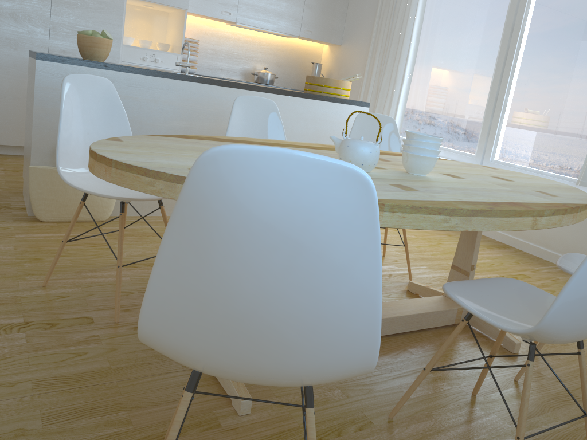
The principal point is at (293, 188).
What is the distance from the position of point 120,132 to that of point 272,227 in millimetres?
1773

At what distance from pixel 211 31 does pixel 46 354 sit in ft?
15.2

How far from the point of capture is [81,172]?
2.13 meters

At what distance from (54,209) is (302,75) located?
162 inches

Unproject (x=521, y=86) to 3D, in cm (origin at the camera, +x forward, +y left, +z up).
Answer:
(418, -188, 83)

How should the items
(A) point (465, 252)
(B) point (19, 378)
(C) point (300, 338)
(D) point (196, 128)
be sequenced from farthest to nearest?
(D) point (196, 128) → (A) point (465, 252) → (B) point (19, 378) → (C) point (300, 338)

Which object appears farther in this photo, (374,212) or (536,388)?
(536,388)

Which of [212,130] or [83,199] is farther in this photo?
[212,130]

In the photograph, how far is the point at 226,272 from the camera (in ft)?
2.59

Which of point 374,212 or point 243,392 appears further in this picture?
point 243,392

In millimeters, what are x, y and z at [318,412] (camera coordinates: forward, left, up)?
(1600, -79, -709)

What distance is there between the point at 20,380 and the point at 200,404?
0.55m

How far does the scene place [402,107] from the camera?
514cm

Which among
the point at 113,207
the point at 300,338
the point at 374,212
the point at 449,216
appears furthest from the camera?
the point at 113,207

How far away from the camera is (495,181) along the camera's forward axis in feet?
6.98

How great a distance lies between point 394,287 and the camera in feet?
9.11

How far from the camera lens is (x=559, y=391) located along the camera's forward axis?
1.96 m

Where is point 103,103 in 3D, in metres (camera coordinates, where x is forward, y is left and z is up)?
(2.26, 0.85, 0.38)

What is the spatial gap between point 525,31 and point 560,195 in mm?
2643

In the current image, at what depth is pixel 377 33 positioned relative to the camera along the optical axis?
550 cm

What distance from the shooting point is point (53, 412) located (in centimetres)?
142

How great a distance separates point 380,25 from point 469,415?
14.9 ft

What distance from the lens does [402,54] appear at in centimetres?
511
